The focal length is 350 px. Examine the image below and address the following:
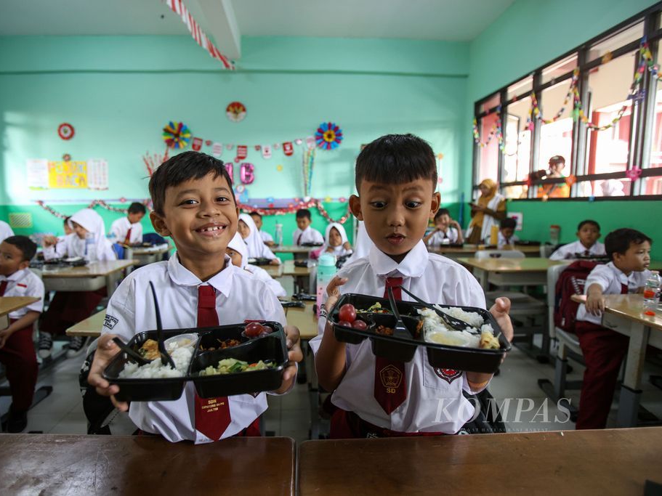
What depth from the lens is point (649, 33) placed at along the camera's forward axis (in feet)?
11.4

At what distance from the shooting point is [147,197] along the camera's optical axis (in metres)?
6.43

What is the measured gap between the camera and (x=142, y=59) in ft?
20.4

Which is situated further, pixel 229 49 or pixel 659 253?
pixel 229 49

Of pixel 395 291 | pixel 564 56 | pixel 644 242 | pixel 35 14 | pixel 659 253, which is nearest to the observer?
pixel 395 291

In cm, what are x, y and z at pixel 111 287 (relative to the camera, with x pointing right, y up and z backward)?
(-219, -39, -343)

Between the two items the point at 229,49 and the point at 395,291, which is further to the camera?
the point at 229,49

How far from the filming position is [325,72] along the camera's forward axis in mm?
6560

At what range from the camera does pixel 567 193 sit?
463cm

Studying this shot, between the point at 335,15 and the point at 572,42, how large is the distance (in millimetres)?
3389

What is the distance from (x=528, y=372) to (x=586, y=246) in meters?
1.78

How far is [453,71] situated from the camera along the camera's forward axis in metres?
6.70

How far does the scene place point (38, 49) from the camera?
613 centimetres

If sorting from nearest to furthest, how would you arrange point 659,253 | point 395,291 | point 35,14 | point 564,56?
point 395,291, point 659,253, point 564,56, point 35,14

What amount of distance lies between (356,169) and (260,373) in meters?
0.65

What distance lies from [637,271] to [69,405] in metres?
4.08

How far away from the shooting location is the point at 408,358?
73 cm

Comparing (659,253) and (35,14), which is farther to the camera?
(35,14)

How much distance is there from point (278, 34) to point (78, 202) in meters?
4.79

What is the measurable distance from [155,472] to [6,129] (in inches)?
328

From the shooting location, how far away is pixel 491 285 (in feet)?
16.5

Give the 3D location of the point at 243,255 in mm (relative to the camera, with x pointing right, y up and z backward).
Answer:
(-648, -59, -2559)

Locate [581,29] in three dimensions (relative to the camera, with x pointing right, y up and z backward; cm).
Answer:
(292, 255, -424)
